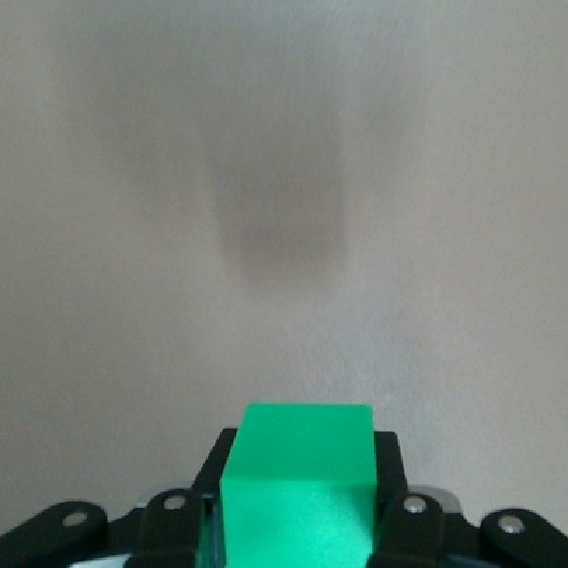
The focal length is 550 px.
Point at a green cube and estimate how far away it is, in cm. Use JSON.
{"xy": [302, 516], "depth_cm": 11.4}
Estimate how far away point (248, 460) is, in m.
0.120
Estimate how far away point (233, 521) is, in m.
0.115
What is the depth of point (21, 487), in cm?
25.9
